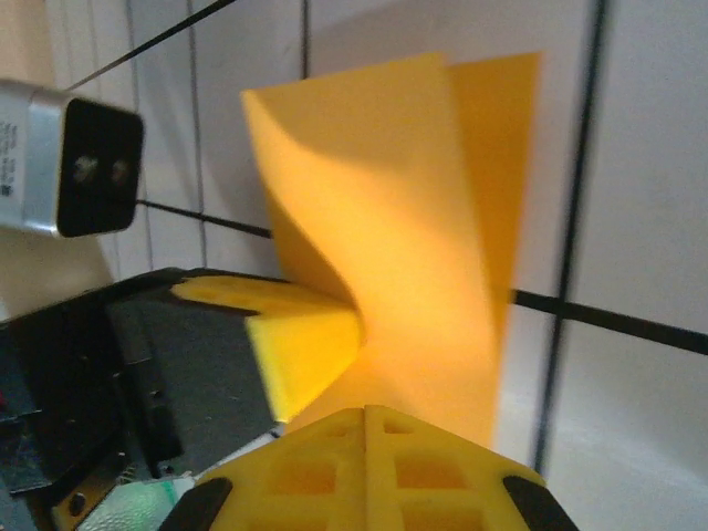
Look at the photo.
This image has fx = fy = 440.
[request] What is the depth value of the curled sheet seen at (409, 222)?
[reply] 122 millimeters
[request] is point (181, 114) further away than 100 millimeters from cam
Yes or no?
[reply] Yes
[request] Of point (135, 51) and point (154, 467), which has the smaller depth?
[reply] Point (154, 467)
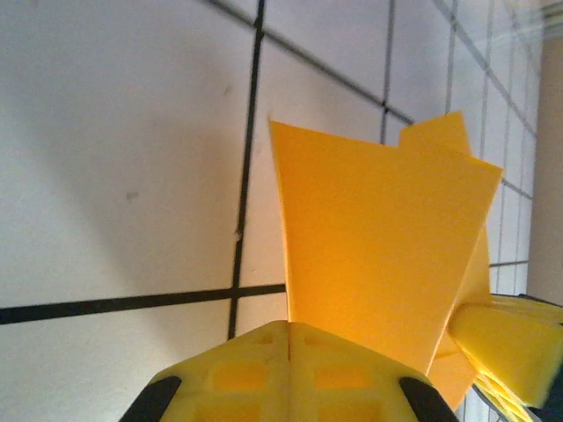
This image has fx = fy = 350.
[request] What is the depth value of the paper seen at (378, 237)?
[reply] 121 millimeters
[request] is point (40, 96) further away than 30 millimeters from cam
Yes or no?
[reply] Yes
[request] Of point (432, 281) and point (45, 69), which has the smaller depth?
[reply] Point (45, 69)
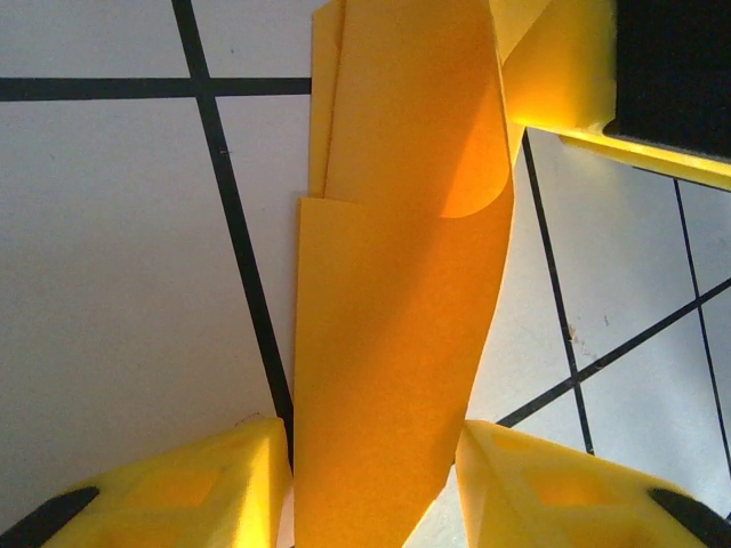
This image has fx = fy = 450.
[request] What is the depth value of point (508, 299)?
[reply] 137 millimeters
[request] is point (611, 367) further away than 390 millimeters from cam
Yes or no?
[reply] No
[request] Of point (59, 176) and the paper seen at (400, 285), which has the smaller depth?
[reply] Point (59, 176)
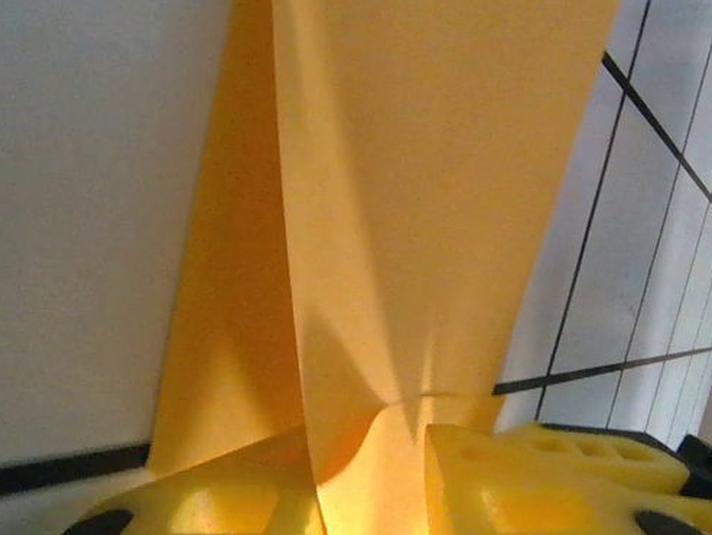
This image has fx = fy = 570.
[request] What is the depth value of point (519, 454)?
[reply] 79 millimeters
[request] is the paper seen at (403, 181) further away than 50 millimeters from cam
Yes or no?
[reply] Yes
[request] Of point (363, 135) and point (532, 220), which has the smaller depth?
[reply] Point (363, 135)
